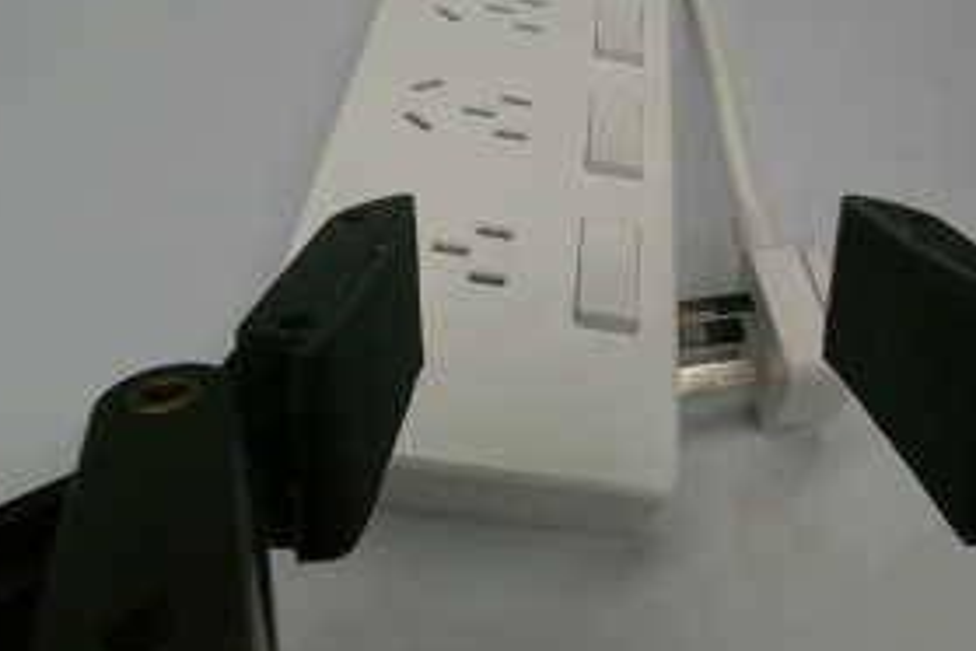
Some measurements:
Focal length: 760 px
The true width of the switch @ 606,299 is 13 mm.
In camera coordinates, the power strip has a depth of 195 mm.
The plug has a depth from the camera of 166 mm.
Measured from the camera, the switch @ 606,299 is 163 mm away.
